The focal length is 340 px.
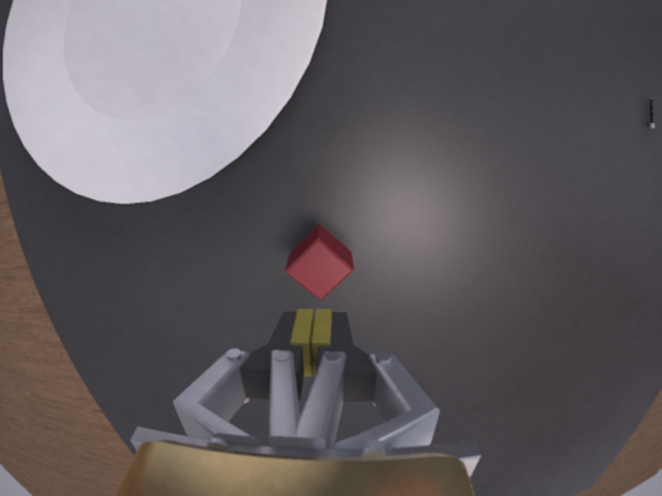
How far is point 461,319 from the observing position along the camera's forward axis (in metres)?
0.233

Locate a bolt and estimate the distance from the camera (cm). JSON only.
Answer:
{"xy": [651, 116], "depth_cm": 16.4}

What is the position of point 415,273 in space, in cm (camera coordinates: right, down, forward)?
(5.5, 1.7, 21.7)

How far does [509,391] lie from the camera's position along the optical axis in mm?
267

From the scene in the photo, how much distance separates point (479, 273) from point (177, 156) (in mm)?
206

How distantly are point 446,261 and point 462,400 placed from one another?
0.476 ft

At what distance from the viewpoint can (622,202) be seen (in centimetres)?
19.6

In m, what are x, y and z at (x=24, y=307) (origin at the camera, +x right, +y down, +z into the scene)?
(-1.516, 0.294, 1.170)

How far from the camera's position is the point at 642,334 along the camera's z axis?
0.251 m

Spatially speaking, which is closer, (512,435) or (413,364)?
(413,364)

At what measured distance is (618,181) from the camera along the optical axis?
190 mm

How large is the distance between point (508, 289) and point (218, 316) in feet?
0.693

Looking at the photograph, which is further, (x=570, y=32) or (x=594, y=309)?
(x=594, y=309)

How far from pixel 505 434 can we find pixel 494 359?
13.1 centimetres

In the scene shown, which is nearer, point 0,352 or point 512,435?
point 512,435

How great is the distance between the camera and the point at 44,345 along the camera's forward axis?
1257 millimetres

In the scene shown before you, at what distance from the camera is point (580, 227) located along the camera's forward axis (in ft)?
0.672

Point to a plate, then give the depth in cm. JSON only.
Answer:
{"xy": [150, 86], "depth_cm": 16.5}

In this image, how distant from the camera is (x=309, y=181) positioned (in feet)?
0.637

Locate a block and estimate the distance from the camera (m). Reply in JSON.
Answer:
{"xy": [320, 262], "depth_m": 0.184}
